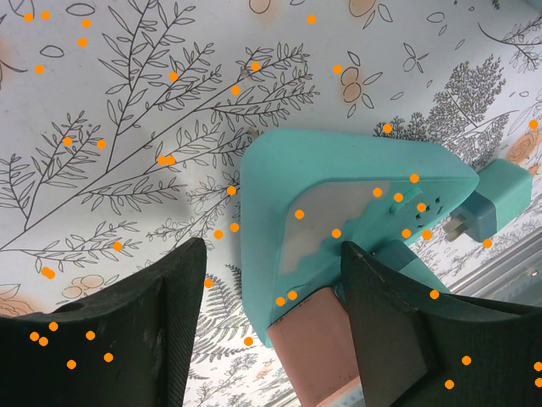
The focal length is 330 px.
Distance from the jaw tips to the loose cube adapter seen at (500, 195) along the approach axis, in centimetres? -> 6.0
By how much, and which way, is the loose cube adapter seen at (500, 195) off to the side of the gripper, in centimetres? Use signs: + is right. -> 14.7
